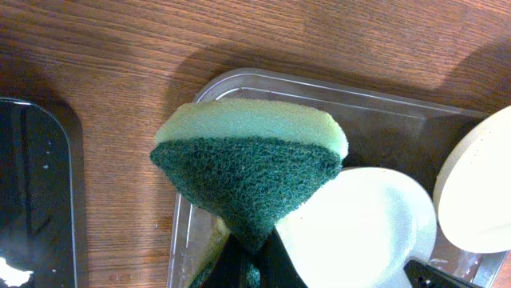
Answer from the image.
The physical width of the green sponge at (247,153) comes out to 45 mm.
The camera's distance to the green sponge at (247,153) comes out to 72 mm.
